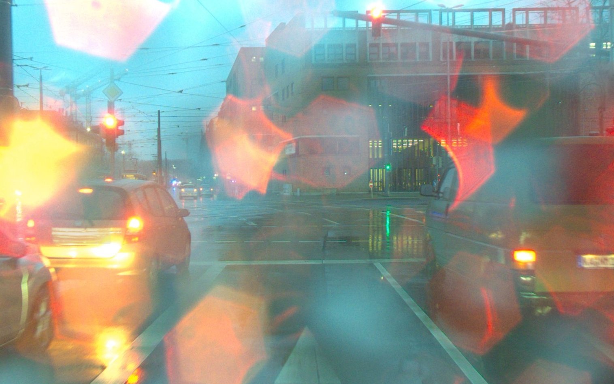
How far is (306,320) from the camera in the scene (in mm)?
7204

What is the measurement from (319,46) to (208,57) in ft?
192

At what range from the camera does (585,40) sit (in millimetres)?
21168

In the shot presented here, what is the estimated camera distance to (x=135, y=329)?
821 centimetres

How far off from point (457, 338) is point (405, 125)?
4572 cm

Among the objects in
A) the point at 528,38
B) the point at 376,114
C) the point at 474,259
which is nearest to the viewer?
the point at 474,259

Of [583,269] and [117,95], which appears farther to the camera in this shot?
[117,95]

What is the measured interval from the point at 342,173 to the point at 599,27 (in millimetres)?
54573

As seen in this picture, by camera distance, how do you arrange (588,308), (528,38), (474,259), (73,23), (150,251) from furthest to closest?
(528,38) → (73,23) → (150,251) → (474,259) → (588,308)

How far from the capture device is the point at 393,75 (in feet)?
245

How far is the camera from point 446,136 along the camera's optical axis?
166 ft

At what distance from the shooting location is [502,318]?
6.06 m

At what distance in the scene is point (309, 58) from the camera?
250ft

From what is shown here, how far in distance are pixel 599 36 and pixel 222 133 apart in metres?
12.6

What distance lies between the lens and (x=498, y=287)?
6.12 meters

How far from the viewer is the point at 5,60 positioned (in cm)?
1143

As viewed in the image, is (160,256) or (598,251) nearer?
(598,251)

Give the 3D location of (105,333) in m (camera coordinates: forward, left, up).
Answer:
(8.18, 2.49, -1.66)

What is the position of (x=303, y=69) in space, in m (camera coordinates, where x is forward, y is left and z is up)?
(75.08, 0.35, 13.42)

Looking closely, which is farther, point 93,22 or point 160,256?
point 93,22

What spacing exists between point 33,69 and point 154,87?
10.7 ft

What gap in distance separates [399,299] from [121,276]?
11.5 ft

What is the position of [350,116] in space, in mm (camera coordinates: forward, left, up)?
(75029, -5056, 8340)
